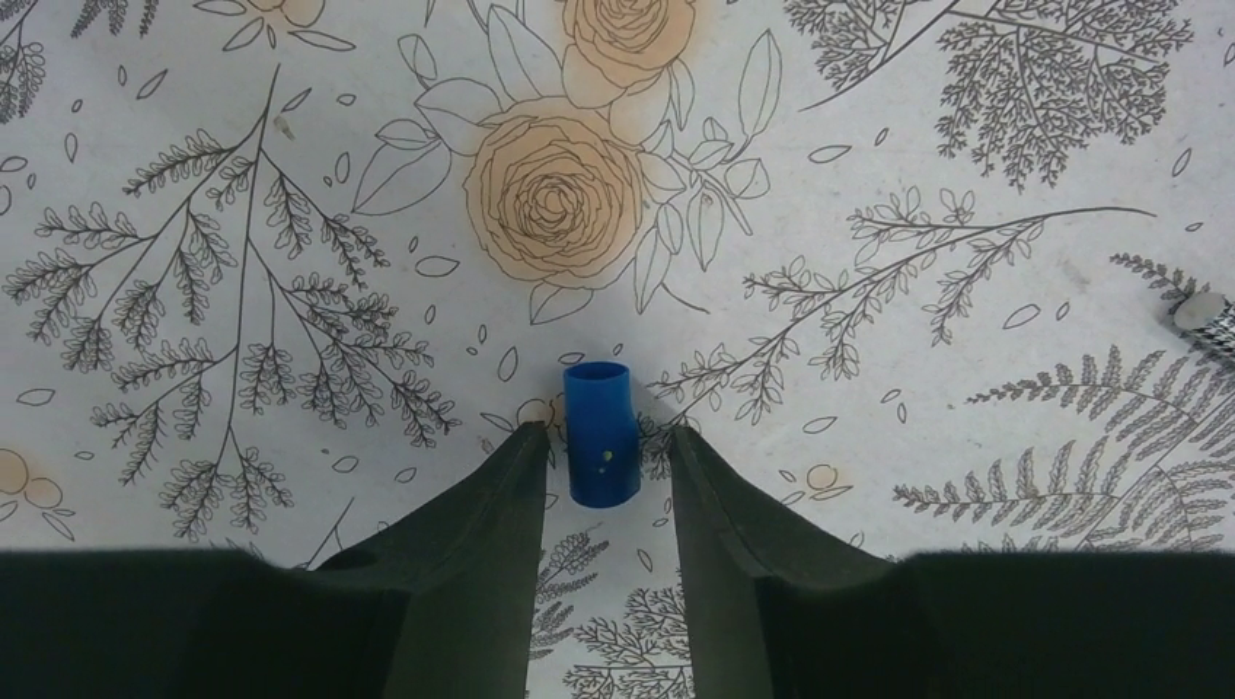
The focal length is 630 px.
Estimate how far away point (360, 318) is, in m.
0.145
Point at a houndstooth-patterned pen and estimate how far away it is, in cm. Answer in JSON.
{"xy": [1206, 312], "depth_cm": 13.8}
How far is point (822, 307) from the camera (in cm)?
14.3
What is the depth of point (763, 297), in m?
0.142
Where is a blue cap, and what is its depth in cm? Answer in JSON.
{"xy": [602, 428], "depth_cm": 14.1}
